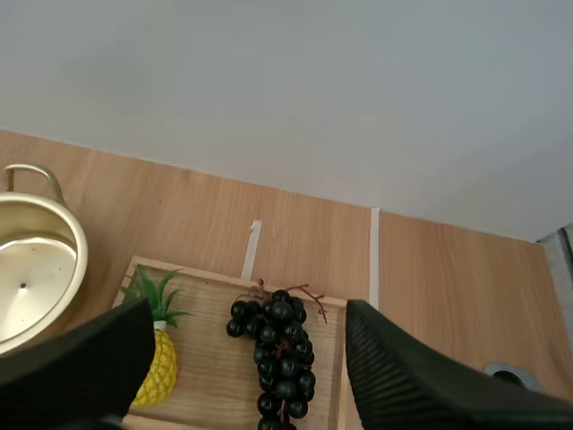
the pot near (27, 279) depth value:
36.7 cm
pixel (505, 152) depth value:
37.9 cm
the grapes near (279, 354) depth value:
34.5 cm
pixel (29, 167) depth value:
35.3 cm
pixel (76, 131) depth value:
45.4 cm
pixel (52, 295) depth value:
36.3 cm
